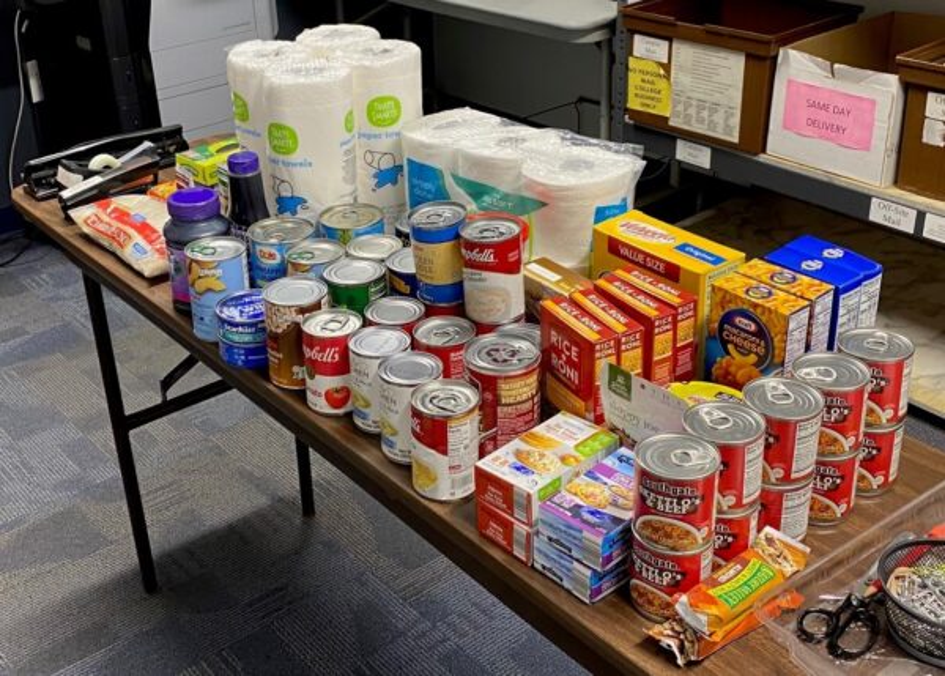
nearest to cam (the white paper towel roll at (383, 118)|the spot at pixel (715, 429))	The spot at pixel (715, 429).
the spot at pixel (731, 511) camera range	169cm.
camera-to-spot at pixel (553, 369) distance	191cm.
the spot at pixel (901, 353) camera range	180cm.
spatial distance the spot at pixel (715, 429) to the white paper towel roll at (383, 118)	81cm.
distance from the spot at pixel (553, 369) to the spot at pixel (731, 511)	32cm.
